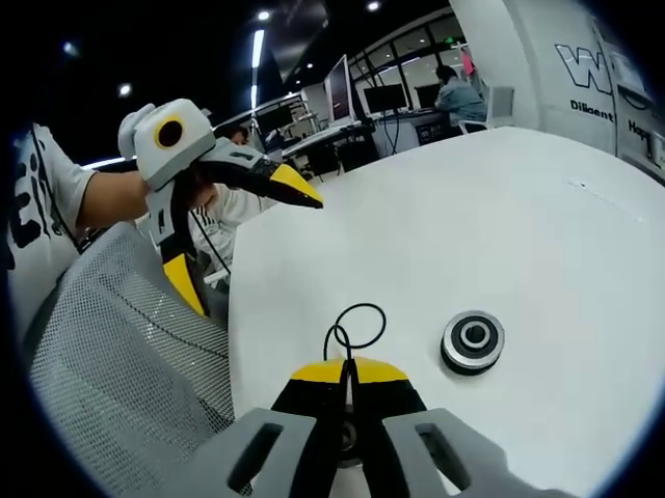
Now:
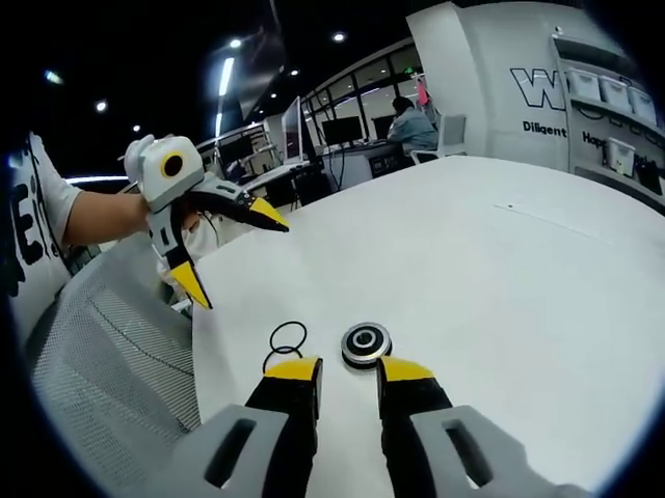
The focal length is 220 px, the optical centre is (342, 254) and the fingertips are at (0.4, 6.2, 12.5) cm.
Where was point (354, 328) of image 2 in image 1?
[461, 318]
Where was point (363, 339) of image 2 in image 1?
[473, 335]
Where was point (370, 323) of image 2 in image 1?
[478, 313]
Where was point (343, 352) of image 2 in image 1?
[445, 349]
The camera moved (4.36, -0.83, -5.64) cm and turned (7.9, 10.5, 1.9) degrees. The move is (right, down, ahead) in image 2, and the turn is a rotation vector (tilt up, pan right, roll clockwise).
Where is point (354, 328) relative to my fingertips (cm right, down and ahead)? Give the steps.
Match in image 1: (461, 318)
Lens distortion: too large to triangulate
Depth ≈ 18.6 cm
Right of the camera ≈ 1.1 cm
Down from the camera ≈ 6.5 cm
Offset = (right, down, depth) - fingertips = (1.1, 6.5, 18.6) - (0.4, 6.2, 12.5) = (0.7, 0.3, 6.1) cm
Between the fingers? no
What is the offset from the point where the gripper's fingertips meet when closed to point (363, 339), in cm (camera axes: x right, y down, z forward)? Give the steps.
Match in image 1: (473, 335)
Lens distortion: too large to triangulate
Depth ≈ 17.2 cm
Right of the camera ≈ 1.7 cm
Down from the camera ≈ 7.0 cm
Offset = (right, down, depth) - fingertips = (1.7, 7.0, 17.2) - (0.4, 6.2, 12.5) = (1.3, 0.8, 4.7) cm
Between the fingers? no
